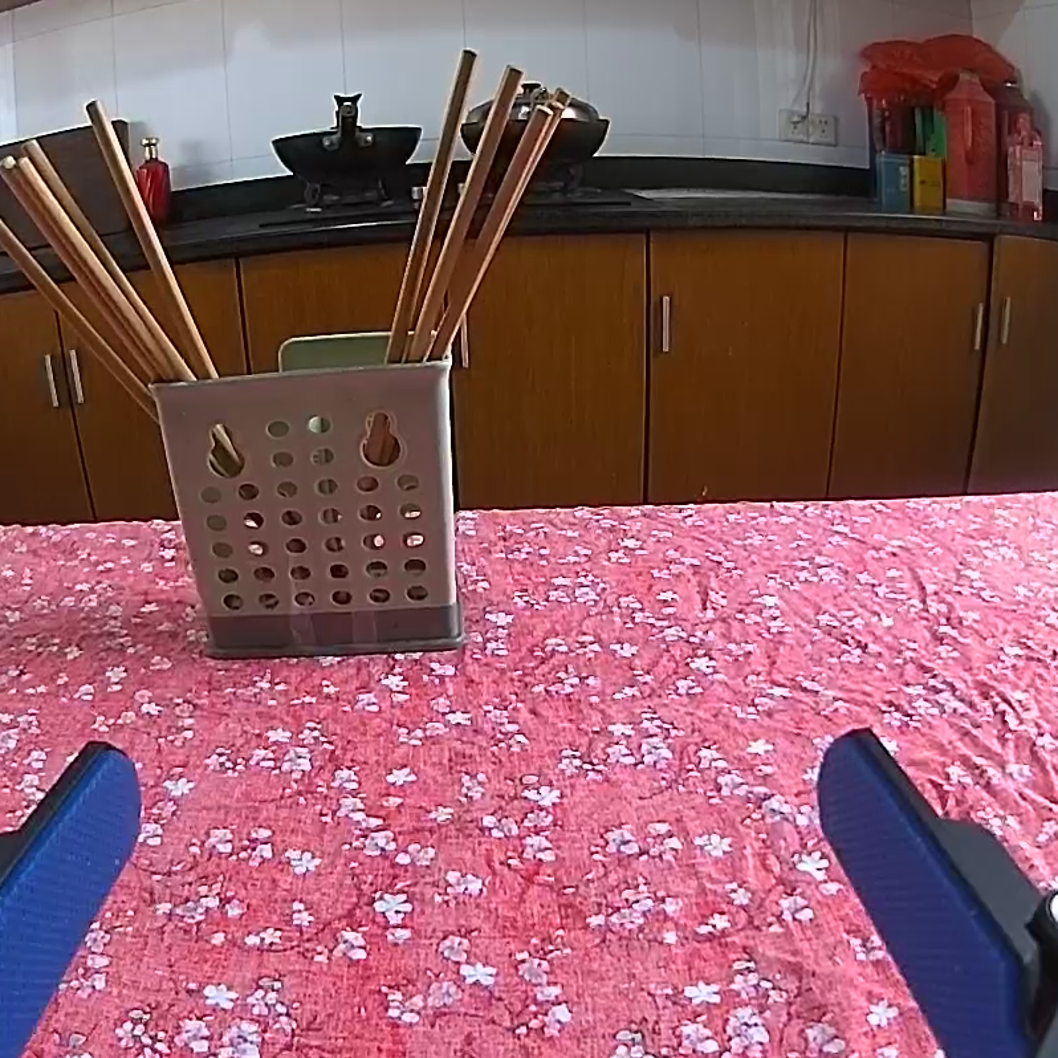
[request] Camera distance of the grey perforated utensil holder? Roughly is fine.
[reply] 370 mm.
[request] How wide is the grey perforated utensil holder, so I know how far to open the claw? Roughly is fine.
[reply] 125 mm.
